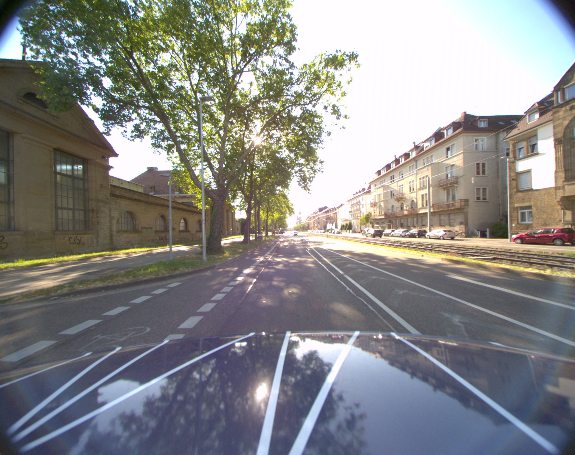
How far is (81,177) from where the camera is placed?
14.8m

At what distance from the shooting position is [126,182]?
20854mm

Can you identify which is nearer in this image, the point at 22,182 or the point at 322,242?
the point at 22,182

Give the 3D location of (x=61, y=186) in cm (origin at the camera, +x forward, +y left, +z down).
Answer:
(1332, 1468, -264)

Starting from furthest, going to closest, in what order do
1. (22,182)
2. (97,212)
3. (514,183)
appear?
(514,183)
(97,212)
(22,182)

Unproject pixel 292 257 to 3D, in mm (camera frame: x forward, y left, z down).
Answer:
(13354, -331, 1986)

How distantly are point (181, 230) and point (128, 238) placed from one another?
9999mm

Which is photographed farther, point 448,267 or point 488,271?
point 448,267

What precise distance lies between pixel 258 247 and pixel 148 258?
40.6ft

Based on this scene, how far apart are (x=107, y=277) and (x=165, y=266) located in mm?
2063

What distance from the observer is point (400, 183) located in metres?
46.1

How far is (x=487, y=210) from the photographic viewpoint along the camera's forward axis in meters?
29.6

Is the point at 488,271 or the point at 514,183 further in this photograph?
the point at 514,183

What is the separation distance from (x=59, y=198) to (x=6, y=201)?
8.68 feet

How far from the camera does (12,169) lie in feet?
36.3

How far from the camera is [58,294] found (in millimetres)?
5380

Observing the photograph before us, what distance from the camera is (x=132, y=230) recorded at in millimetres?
19514

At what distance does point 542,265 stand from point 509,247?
10173 millimetres

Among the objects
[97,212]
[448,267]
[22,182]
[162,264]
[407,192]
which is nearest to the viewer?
[448,267]

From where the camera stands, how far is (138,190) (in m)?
22.7

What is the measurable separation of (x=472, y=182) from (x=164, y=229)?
4294 cm

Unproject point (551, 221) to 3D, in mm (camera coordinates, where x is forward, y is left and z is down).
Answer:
(19915, -26147, -607)

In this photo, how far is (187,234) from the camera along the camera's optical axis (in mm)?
29776
